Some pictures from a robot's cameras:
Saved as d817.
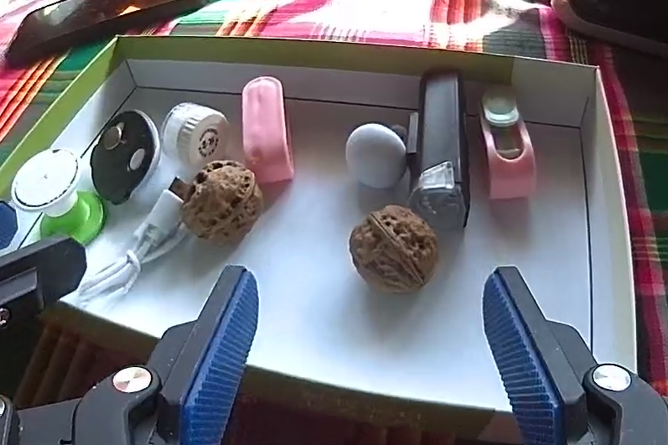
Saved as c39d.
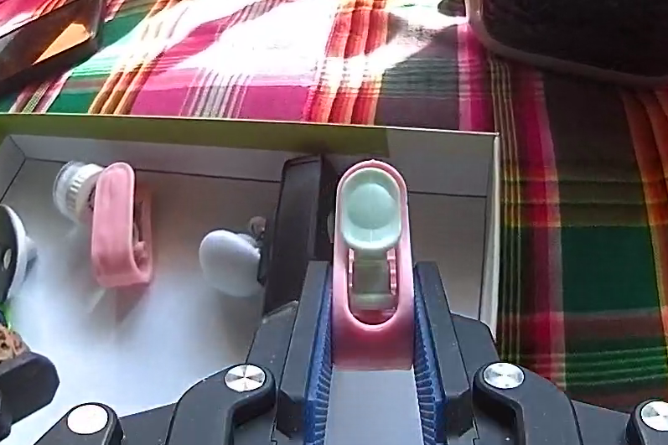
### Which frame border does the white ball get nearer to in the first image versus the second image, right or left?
right

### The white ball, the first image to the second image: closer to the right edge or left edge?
left edge

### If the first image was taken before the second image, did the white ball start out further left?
no

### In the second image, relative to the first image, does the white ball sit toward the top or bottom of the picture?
bottom

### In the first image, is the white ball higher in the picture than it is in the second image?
yes

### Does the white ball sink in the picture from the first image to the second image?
yes

